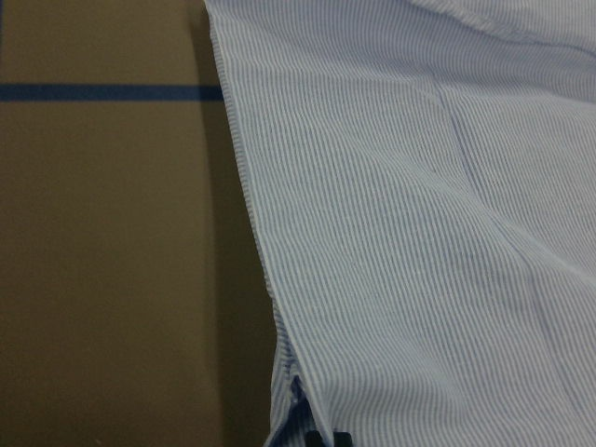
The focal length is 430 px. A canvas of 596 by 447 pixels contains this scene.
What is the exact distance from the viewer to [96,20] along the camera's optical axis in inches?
8.95

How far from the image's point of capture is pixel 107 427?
0.531ft

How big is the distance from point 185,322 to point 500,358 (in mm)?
145

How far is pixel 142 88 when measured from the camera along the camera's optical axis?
22.0 cm

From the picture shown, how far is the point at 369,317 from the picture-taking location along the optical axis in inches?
7.58

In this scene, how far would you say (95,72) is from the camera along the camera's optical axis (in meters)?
0.216

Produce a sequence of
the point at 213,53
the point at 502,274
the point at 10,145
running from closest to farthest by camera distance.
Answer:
the point at 10,145
the point at 502,274
the point at 213,53

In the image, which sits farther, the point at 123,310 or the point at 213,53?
the point at 213,53

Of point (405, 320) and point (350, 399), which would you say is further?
point (405, 320)

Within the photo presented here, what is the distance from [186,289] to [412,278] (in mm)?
104

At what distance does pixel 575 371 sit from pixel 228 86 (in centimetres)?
22.2

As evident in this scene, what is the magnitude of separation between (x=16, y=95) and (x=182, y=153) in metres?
0.080

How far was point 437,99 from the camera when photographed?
257mm

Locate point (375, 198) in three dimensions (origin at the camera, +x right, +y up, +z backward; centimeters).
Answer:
(3.8, 1.4, -21.6)

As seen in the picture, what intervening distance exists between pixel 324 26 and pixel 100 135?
13.8 cm

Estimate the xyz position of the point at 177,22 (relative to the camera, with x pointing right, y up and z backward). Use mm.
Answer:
(-67, 113, -240)

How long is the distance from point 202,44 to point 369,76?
9.6 centimetres

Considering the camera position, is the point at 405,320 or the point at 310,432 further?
the point at 405,320

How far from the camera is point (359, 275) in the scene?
0.661ft

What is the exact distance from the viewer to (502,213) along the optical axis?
0.238m

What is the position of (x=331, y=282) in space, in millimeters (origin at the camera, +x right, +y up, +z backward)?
(15, -26, -195)

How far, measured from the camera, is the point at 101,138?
0.670ft

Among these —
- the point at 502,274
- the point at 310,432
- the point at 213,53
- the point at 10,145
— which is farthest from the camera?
the point at 213,53
